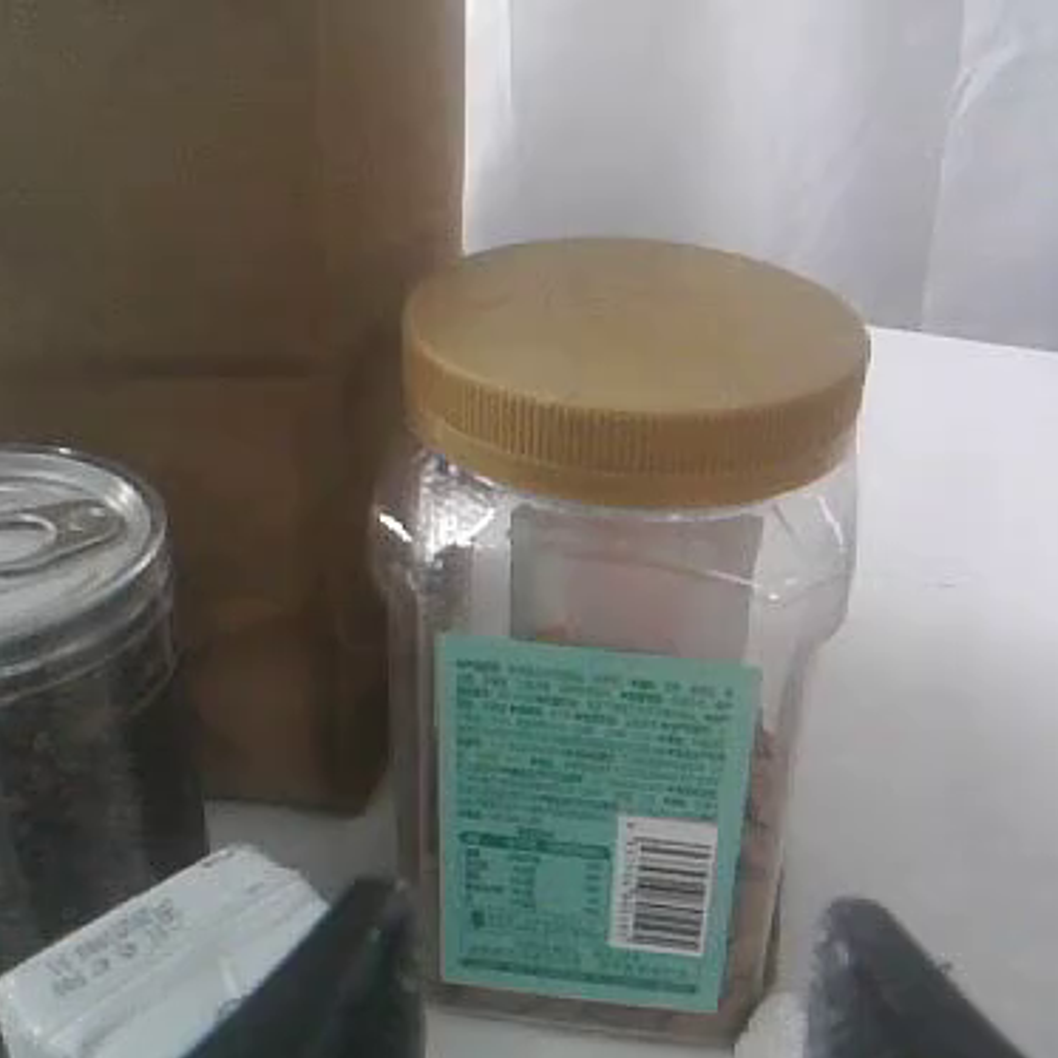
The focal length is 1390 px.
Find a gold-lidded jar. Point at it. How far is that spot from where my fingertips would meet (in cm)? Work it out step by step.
Where the fingertips would meet: pixel (618, 990), depth ≈ 12.0 cm
Gold-lidded jar: pixel (628, 568), depth ≈ 25.7 cm
Forward = object depth − fingertip depth = 25.7 − 12.0 = 13.7 cm
Right of the fingertips ≈ 0.1 cm
Down from the fingertips ≈ -4.1 cm
Total distance = √(forward² + right² + down²) = √(13.7² + 0.1² + (-4.1)²) = 14.3 cm
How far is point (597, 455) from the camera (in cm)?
24.6
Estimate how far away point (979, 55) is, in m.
0.69
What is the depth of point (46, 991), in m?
0.20
